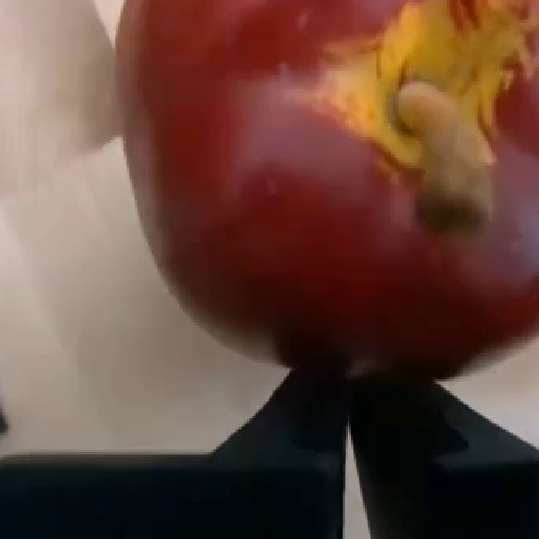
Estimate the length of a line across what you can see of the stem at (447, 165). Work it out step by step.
Real size ≈ 1.5 cm
Endpoints: (430, 84), (462, 230)
Size in pixels = √((462 - 430)² + (230 - 84)²) = 149 px
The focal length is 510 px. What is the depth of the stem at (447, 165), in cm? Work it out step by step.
Depth = focal length · real size / size in pixels = 510 · 1.5 / 149 = 5.1 cm
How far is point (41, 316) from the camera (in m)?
0.14
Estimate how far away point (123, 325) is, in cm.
13.6
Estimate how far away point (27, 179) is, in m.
0.13
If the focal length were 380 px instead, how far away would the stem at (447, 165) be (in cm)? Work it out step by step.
Depth = focal length · real size / size in pixels = 380 · 1.5 / 149 = 3.8 cm
